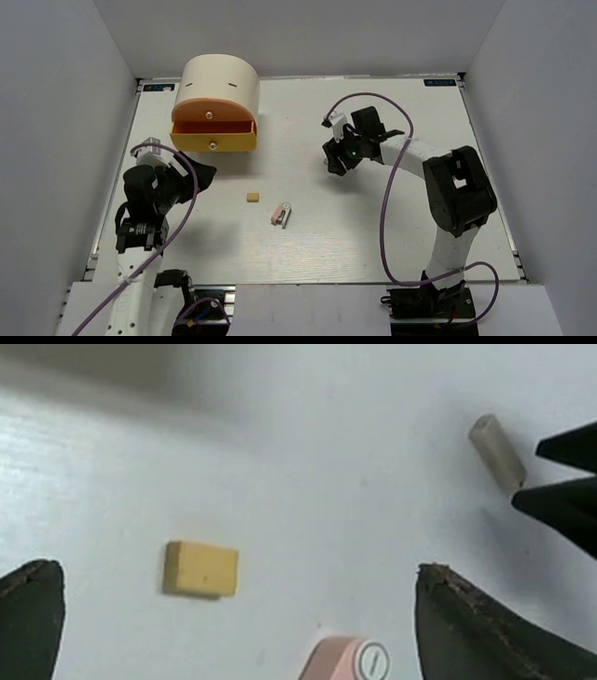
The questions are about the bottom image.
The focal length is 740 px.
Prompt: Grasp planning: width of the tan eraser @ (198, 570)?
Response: 3.4cm.

